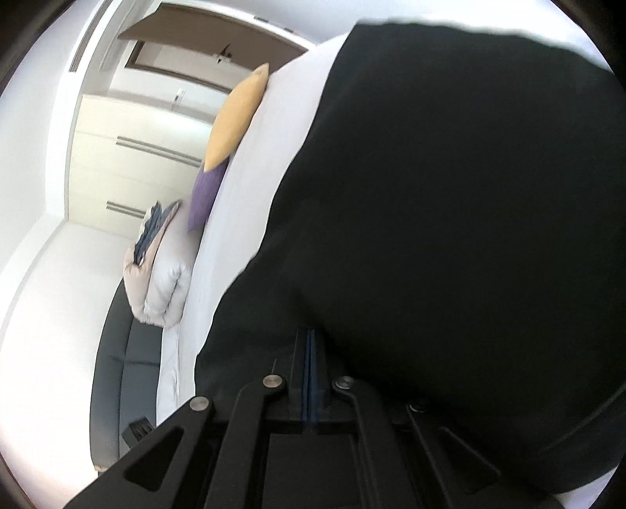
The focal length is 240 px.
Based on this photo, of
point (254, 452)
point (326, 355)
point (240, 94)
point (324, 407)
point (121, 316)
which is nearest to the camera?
point (254, 452)

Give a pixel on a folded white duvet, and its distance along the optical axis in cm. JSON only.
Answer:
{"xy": [164, 289], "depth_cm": 112.2}

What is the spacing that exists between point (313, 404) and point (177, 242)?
1265 millimetres

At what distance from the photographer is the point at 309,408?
71mm

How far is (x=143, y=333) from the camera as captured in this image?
5.314ft

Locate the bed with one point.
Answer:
[250,165]

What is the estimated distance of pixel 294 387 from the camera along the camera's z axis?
77 mm

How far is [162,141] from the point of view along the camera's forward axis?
1.949 metres

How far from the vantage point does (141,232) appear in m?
1.152

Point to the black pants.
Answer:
[449,195]

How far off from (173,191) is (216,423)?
9.547 feet

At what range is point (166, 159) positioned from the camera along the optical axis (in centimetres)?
207.4

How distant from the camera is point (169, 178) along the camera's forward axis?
7.255ft

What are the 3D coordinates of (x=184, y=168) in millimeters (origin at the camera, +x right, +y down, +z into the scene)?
(-1426, -1153, 2206)

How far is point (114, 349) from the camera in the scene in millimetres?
1403

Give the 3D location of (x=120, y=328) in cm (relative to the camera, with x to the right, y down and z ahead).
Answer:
(-166.0, 47.1, 155.2)

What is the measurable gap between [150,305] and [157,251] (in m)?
0.350

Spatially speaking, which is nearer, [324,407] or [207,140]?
[324,407]

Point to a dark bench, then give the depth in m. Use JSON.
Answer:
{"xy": [125, 371], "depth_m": 1.331}

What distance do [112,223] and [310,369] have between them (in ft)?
11.335

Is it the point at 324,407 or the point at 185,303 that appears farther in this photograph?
the point at 185,303
